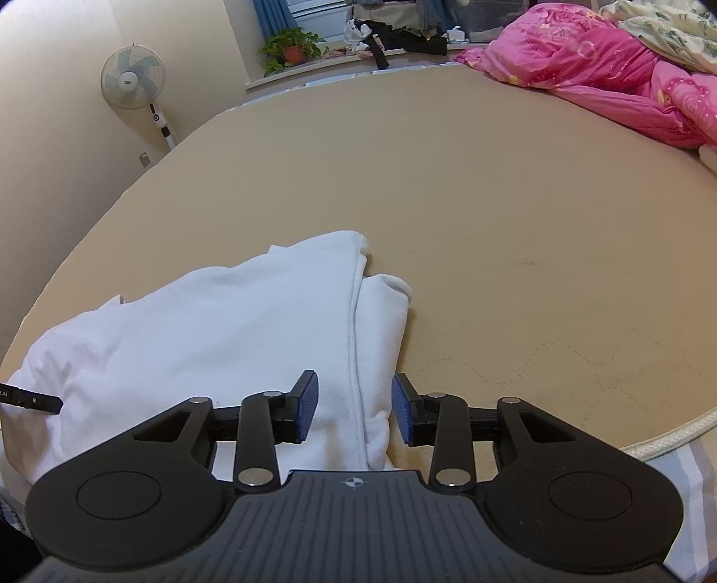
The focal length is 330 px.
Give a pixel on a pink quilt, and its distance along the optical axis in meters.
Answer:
(605,76), 0.570 meters

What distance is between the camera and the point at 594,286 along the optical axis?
25.9 cm

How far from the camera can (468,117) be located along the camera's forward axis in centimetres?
63.1

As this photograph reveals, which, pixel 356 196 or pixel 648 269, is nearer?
pixel 648 269

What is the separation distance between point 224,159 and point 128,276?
0.424m

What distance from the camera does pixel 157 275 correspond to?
41.8 centimetres

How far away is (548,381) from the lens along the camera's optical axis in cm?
21.1

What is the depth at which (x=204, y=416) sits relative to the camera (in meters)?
0.082

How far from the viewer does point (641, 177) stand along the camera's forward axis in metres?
0.388

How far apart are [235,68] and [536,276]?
2176mm

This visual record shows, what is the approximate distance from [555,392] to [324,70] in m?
2.134

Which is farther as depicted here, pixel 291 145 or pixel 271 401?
pixel 291 145

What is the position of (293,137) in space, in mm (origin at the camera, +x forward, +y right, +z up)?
(721, -166, 390)

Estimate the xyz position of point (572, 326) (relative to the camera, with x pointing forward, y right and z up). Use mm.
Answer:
(237, 169, -19)

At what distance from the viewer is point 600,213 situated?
1.093 ft

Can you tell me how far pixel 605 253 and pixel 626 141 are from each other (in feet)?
1.544

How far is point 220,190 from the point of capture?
579 millimetres

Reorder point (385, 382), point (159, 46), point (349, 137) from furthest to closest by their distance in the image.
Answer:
point (159, 46) > point (349, 137) > point (385, 382)
